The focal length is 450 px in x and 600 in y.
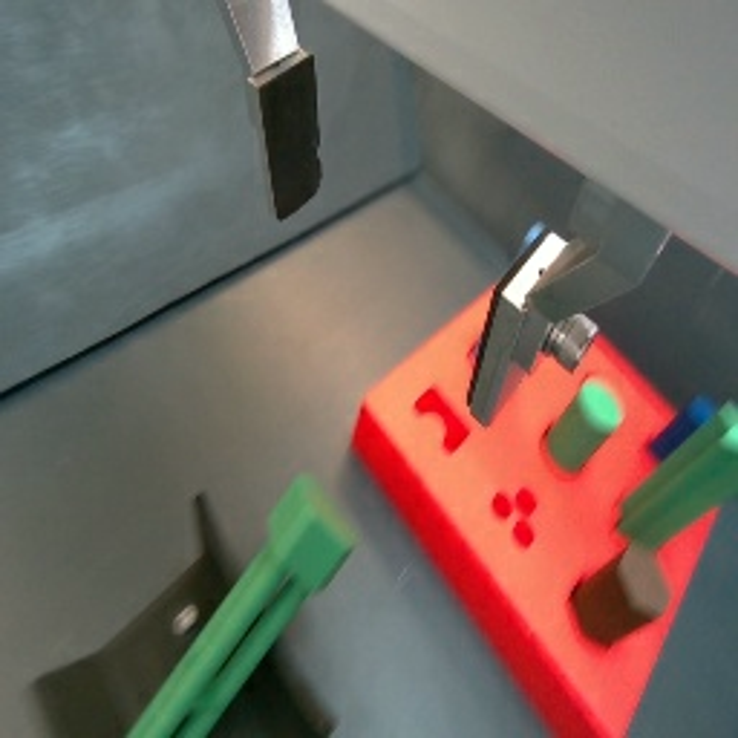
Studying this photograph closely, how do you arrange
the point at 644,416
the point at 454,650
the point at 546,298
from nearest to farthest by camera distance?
the point at 546,298
the point at 454,650
the point at 644,416

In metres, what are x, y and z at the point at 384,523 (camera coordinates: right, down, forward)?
(0.019, 0.091, 0.353)

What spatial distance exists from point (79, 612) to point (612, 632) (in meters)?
0.334

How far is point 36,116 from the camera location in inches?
13.44

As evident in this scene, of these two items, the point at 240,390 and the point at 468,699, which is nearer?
the point at 468,699

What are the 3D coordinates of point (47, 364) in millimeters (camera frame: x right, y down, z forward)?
(-244, -3, 347)

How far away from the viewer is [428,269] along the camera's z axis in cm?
50.5

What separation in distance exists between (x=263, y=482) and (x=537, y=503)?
0.677ft

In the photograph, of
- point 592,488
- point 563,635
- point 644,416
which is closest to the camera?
point 563,635

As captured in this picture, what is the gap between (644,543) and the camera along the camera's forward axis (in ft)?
1.046

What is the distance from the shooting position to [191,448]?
35.0 centimetres

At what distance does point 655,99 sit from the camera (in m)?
0.064

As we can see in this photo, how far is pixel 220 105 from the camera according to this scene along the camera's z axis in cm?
42.6

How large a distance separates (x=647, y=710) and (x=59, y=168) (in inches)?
21.33

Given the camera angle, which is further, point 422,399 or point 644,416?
point 644,416

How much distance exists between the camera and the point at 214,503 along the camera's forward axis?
333 millimetres

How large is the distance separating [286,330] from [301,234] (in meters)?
0.105

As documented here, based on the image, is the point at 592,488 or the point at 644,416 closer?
the point at 592,488

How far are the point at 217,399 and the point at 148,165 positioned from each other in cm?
16.6

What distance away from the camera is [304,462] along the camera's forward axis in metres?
0.364

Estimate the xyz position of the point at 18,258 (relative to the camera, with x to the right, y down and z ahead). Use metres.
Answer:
(-0.258, -0.063, 0.336)

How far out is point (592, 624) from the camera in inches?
11.09

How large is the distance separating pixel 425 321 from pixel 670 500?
0.242 metres
